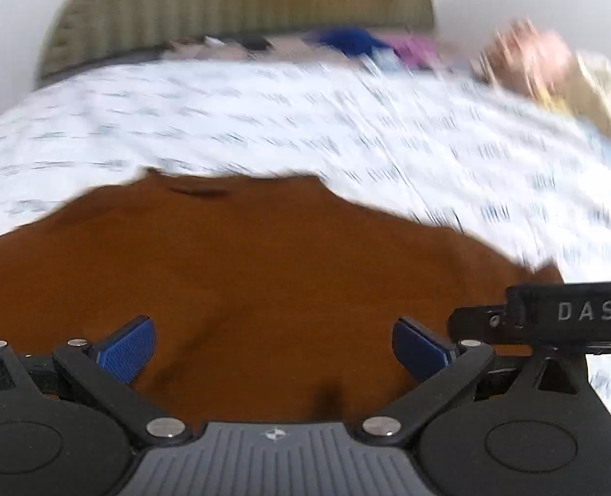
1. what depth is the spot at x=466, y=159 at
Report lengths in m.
0.42 m
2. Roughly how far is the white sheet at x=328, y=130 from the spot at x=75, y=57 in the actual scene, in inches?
33 in
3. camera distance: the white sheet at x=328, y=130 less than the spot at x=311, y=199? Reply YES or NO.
NO
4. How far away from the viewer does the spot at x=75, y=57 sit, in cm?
79 cm
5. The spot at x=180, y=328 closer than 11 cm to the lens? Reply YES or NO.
NO
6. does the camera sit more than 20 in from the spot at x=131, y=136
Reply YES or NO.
NO
